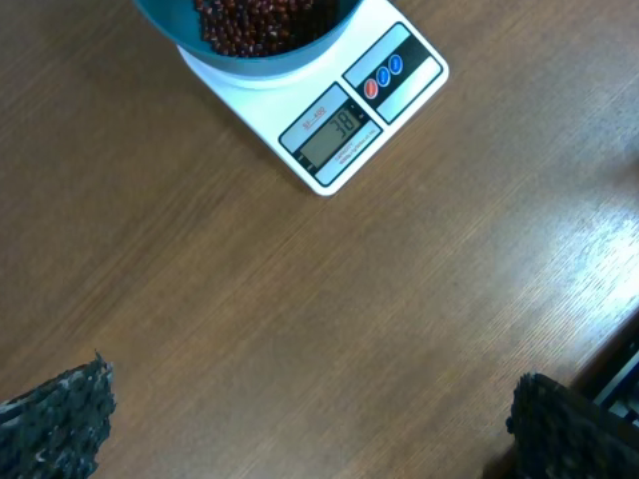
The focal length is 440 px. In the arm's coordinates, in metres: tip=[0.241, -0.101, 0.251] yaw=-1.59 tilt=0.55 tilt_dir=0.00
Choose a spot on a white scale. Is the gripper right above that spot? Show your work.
White scale: at (326, 112)
Going straight down, the gripper lands at: (321, 311)
Error right in the image: about 0.002 m
Error up in the image: about 0.159 m
Image right, in the arm's axes = (cos(yaw), sin(yaw)) = (cos(-1.59), sin(-1.59)) = (-0.019, -1.000)
Image up, in the arm's axes = (-sin(yaw), cos(yaw)) = (1.000, -0.019)
Move = error right * image right + error up * image up = 0.002 * (-0.019, -1.000) + 0.159 * (1.000, -0.019) = (0.159, -0.005) m
New position = tip + move = (0.241, -0.101) + (0.159, -0.005) = (0.400, -0.106) m
Length of the move = sqrt(0.159^2 + (-0.005)^2) = 0.159 m
Lined up (within 0.02 m)? 0.159 >= 0.02, so no
